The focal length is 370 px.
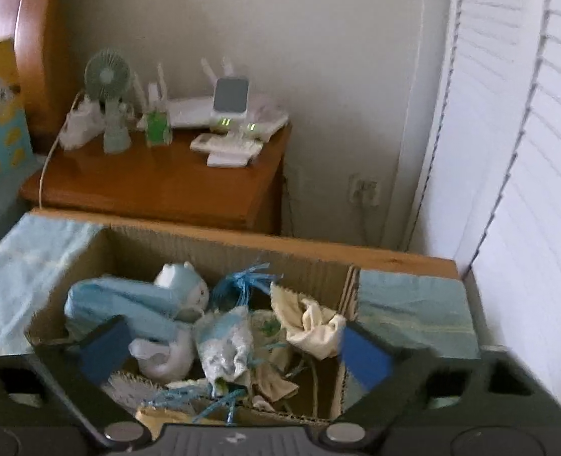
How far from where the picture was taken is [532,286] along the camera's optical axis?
269mm

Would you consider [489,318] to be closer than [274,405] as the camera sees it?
No

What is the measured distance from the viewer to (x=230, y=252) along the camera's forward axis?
0.306 meters

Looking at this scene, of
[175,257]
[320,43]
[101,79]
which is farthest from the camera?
[320,43]

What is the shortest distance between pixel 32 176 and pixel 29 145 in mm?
147

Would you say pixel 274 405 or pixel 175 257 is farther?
pixel 175 257

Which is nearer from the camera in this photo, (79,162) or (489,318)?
(489,318)

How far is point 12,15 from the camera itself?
62.7 centimetres

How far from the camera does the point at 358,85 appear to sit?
80.1 centimetres

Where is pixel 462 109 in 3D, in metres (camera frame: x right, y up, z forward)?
(0.330, 0.210, 0.594)

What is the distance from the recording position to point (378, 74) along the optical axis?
777 mm

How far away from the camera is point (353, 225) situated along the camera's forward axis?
1.028 m

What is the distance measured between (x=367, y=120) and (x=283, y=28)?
285 millimetres

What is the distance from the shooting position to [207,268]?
0.318 metres

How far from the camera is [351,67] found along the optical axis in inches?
30.68

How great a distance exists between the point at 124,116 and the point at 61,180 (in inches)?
7.48

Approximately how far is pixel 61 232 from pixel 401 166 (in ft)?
2.489

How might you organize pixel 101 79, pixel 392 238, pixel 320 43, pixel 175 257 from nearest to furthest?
pixel 175 257 → pixel 101 79 → pixel 320 43 → pixel 392 238

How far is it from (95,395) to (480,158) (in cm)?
56.6

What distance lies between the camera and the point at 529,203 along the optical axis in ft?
0.957

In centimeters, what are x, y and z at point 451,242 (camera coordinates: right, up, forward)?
(29.5, -2.3, 59.7)

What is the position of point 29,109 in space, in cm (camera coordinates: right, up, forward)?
(-57.0, 28.3, 69.7)

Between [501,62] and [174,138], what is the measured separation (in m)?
0.635
